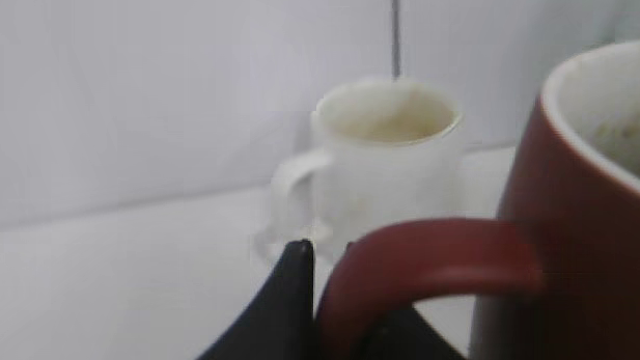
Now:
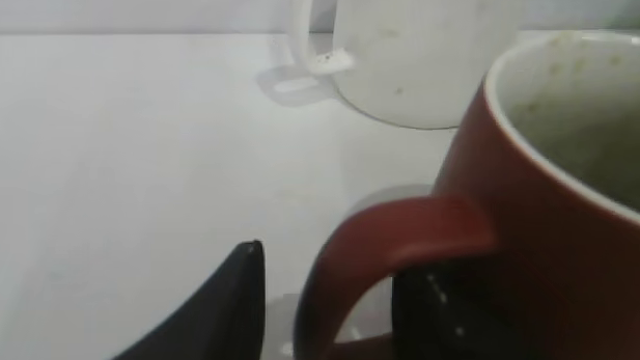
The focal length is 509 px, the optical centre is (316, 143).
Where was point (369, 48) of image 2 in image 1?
[343, 221]
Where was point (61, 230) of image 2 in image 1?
out of view
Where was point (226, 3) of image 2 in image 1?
[223, 171]
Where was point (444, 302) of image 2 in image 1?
on the gripper
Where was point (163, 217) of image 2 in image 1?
out of view
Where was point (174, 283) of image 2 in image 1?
out of view
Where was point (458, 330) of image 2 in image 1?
on the gripper
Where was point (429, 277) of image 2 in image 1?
on the gripper
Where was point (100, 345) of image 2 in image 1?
out of view
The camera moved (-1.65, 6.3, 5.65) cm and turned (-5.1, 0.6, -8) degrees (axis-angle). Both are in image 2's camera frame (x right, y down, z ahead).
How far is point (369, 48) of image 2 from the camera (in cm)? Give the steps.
In image 1: (343, 221)
Lens distortion: small
Without the rotation = (343, 221) rotated by (5.1, -0.6, 8) degrees = (330, 178)
Disparity in y = 178 - 48 = 130 px
Pixels from centre = 178 - 143 = 35 px
Depth = (focal length × move down - pixels from centre × move ahead) / disparity = (509 × 6.3 - 35 × 5.65) / 130 = (3206.7 - 197.75) / 130 = 3008.95 / 130 = 23.1 cm
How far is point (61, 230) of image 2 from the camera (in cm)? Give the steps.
In image 1: out of view, so can't triangulate
Depth by eye ≈ 18.2 cm
